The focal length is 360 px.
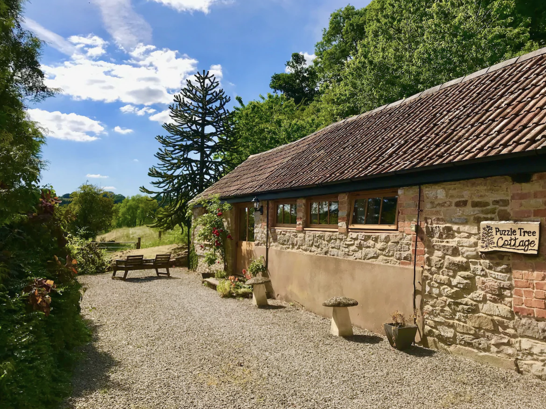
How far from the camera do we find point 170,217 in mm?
19041

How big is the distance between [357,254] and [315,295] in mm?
1729

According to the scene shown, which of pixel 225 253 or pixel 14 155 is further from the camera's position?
pixel 225 253

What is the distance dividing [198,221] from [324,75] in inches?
851

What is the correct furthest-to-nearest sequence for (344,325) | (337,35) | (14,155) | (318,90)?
(318,90), (337,35), (344,325), (14,155)

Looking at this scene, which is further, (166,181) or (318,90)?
(318,90)

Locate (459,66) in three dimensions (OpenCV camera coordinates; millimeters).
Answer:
(7757, -5747, 14768)

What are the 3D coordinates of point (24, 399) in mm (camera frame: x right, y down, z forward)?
(-2343, 1839, 3349)

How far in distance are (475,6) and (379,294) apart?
50.6 ft

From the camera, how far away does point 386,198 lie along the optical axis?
6.67m

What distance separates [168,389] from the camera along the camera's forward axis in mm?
4400

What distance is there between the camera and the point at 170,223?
19.1 metres

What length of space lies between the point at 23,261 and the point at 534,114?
24.9 ft

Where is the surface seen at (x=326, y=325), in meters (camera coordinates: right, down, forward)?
(1.09, 2.48, 7.29)

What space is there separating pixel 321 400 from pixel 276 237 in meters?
5.85

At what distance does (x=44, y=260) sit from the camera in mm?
5360

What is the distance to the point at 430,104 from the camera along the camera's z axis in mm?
8356

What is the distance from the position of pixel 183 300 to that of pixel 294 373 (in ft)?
17.9

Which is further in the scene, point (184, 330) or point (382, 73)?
point (382, 73)

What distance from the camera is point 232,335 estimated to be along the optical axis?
21.7 feet

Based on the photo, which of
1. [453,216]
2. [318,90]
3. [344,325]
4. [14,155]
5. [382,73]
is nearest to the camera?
[14,155]

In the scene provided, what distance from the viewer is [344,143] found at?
9.74 metres

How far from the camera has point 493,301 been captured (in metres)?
4.91
